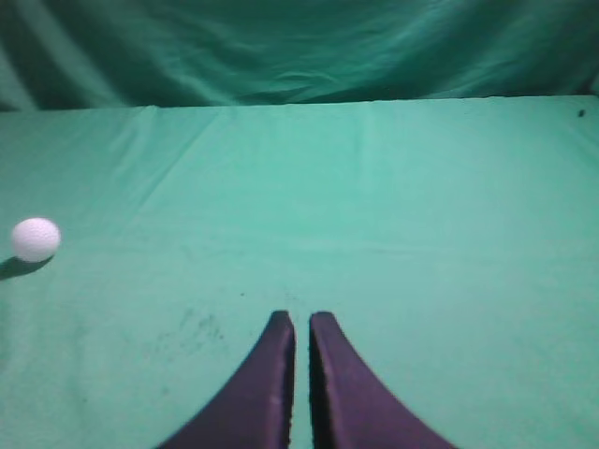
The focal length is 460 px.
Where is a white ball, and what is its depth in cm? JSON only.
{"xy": [36, 236], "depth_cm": 41.0}
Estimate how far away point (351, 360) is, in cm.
9.0
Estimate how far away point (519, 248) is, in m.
0.38
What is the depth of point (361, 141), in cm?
57.2
